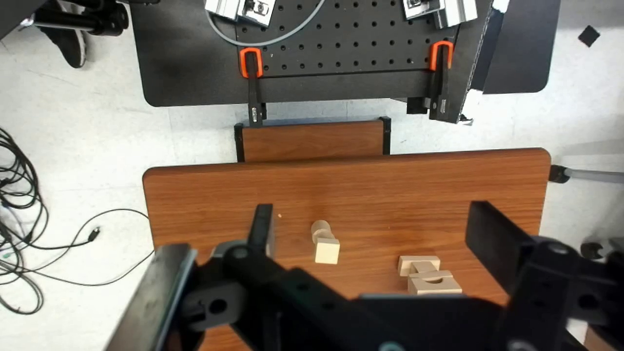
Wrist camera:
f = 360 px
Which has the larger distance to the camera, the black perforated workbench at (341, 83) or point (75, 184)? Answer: I'd go with point (75, 184).
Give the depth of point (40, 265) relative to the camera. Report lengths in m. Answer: 1.285 metres, roughly.
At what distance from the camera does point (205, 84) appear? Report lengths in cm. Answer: Approximately 50.6 centimetres.
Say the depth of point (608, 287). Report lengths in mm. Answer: Roughly 110 millimetres.
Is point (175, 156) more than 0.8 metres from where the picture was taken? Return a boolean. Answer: true
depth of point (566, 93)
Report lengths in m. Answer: Estimated at 1.302 metres.
